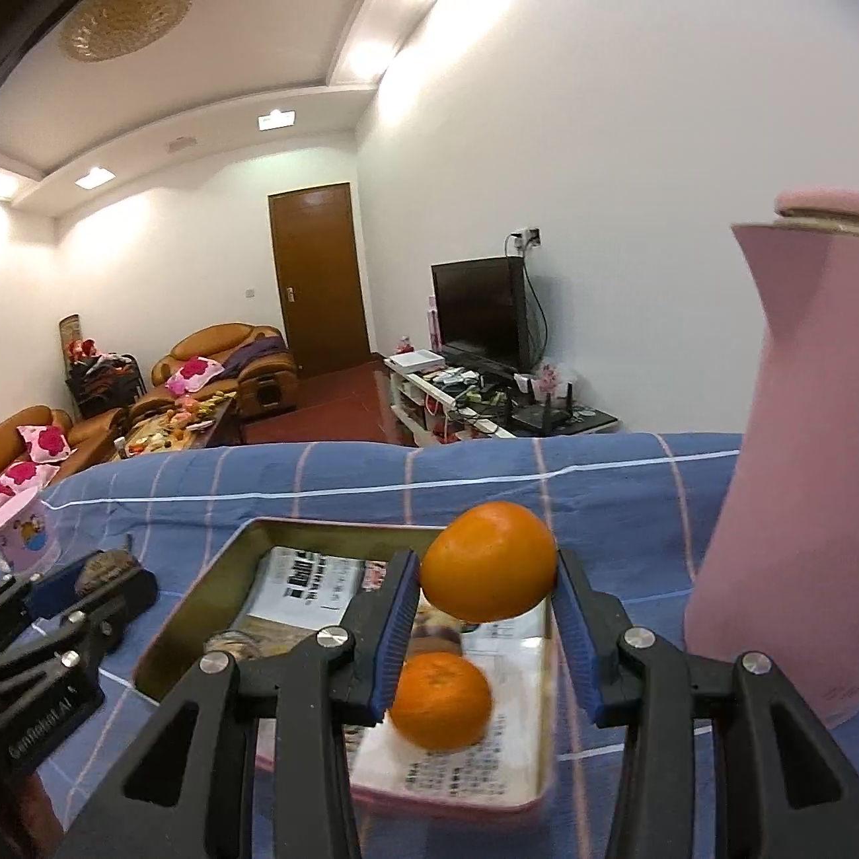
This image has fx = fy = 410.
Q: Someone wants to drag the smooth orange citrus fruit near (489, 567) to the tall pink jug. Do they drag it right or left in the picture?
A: right
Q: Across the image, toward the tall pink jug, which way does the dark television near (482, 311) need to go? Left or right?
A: right
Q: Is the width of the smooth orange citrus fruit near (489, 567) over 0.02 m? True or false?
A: true
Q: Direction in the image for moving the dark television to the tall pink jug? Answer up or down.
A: down
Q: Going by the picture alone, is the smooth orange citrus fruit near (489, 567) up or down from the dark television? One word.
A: down
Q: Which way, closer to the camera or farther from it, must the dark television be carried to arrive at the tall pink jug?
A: closer
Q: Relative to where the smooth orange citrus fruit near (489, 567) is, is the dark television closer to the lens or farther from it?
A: farther
